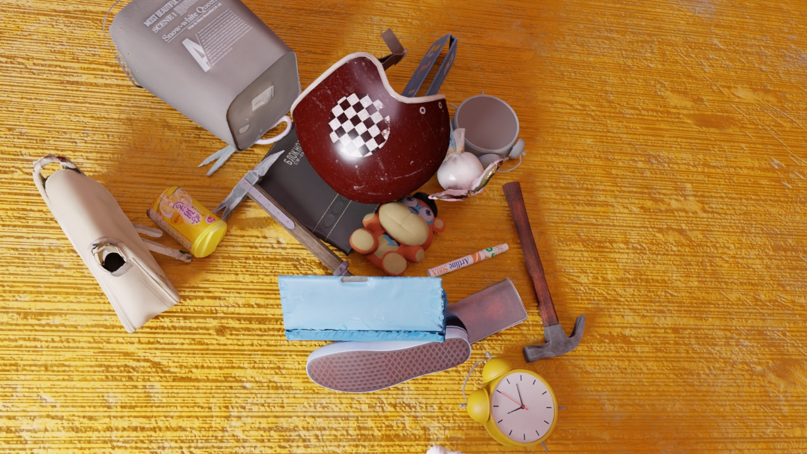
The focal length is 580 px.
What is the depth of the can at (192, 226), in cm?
88.1
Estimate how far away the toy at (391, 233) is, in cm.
91.8
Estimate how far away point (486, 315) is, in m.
0.90
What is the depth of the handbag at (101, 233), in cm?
81.0
